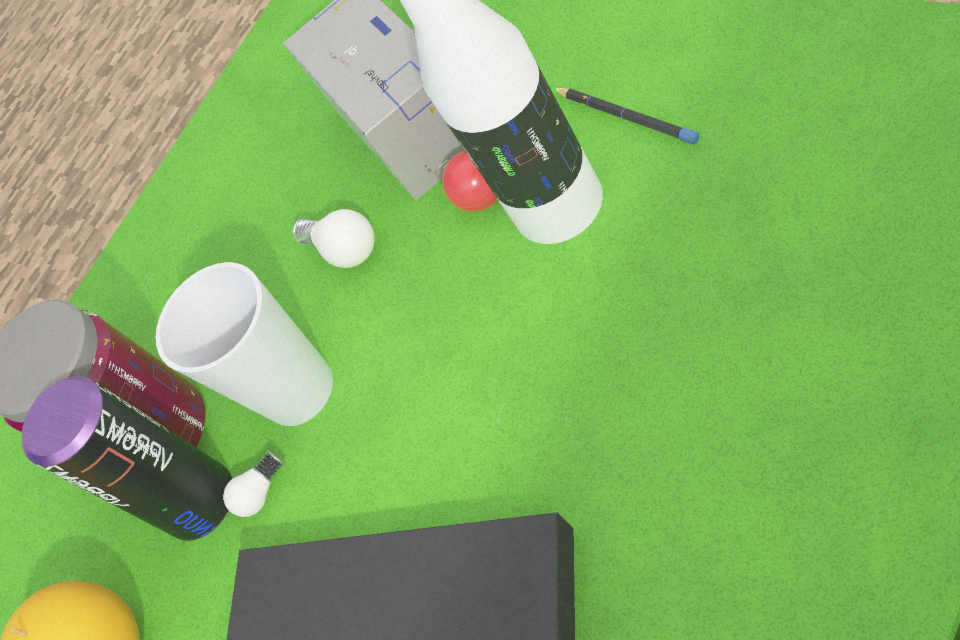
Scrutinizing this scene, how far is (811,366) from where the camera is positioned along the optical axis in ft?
1.926

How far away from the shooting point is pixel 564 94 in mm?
743

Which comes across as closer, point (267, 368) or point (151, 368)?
point (267, 368)

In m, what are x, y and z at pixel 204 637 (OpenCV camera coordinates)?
(-0.162, 0.187, 0.656)

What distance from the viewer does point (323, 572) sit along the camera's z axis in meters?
0.612

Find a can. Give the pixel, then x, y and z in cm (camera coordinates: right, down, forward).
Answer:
(125, 458), at (-19.5, 7.6, 61.1)

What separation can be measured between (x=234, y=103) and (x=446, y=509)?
1.373ft

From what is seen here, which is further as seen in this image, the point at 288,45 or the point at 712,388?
the point at 288,45

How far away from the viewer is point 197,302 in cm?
66.9

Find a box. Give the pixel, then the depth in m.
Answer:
(377, 87), 0.715 m

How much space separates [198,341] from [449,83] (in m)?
0.228

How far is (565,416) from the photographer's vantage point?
2.071ft

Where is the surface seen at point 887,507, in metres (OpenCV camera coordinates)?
(0.197, 0.091, 0.537)

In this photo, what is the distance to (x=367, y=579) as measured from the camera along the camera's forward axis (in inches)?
23.59

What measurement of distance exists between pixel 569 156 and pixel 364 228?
6.11 inches

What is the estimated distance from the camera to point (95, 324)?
26.16 inches

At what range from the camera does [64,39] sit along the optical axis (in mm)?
2315

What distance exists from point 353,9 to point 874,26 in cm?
34.0
